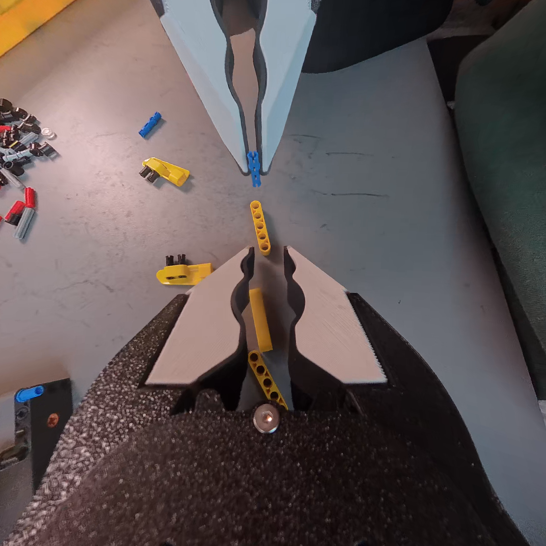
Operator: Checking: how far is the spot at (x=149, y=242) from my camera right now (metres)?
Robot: 0.164 metres, roughly.
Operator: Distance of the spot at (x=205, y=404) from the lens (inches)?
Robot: The camera is 2.3 inches from the spot at (x=205, y=404).
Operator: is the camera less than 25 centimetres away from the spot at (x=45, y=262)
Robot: yes
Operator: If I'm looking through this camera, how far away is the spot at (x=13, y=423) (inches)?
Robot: I'd estimate 4.2 inches.
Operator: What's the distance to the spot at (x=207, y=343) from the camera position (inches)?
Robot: That's 2.9 inches.
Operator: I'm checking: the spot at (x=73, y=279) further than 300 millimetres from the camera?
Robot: no
